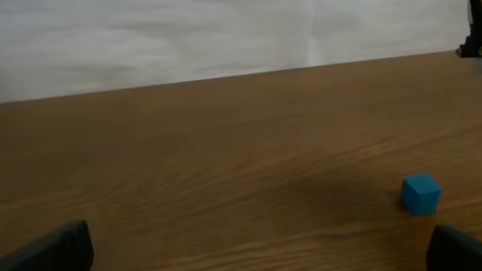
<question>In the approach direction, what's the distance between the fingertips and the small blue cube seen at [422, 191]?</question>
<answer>20.3cm</answer>
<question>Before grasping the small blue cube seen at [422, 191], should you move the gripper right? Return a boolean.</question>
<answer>true</answer>
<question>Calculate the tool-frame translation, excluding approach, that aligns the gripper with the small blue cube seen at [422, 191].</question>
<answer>14.6cm right and 13.8cm down</answer>
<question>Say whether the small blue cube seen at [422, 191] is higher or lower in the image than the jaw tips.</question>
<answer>higher</answer>
